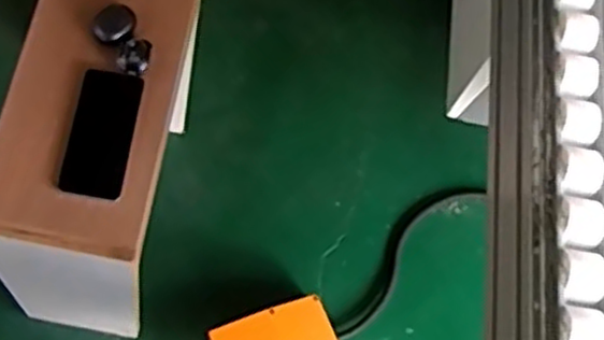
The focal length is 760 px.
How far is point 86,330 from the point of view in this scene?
127.6 centimetres

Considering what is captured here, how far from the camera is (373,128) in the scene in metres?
1.544

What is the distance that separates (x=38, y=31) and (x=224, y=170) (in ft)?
1.939

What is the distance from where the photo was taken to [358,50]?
161.6 cm

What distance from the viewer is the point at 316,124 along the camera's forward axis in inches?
60.08

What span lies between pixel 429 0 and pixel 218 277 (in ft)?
2.534

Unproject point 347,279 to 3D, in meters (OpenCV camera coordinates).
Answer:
(0.081, 0.197, 1.399)

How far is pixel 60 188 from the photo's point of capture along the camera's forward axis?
835mm

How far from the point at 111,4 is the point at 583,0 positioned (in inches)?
21.75

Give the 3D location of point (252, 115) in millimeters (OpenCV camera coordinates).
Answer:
(-99, -107, 1491)

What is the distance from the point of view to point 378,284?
55.47 inches

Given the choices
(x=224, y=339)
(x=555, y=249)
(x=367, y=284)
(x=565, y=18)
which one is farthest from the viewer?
(x=367, y=284)

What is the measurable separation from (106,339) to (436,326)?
579 mm

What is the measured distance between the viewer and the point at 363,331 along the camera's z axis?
1.365m

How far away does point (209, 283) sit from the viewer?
1.332 m

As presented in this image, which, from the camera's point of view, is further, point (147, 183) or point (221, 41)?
point (221, 41)

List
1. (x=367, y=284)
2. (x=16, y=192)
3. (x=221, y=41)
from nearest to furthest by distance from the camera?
(x=16, y=192) → (x=367, y=284) → (x=221, y=41)

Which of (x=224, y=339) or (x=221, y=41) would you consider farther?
(x=221, y=41)

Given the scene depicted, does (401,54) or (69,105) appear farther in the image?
(401,54)

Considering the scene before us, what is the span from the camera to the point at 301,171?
1466mm

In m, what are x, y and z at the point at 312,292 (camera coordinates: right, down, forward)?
(0.016, 0.217, 1.369)

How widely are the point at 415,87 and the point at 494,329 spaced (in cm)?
102.7

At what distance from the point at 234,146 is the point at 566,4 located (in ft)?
2.990
